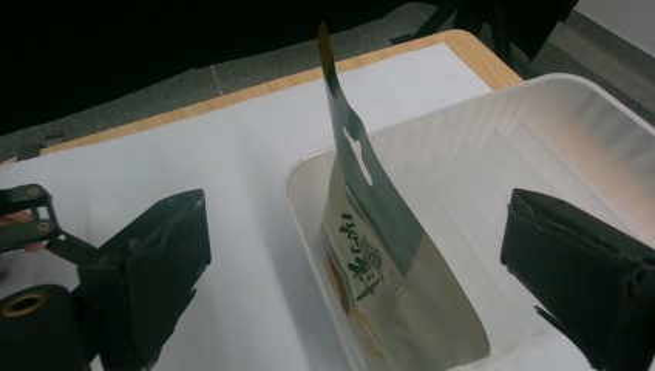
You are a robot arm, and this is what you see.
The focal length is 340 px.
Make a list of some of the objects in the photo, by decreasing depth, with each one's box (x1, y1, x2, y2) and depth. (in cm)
1. clear plastic bin: [286, 74, 655, 371]; 26.2 cm
2. green snack pouch: [318, 25, 490, 371]; 13.2 cm

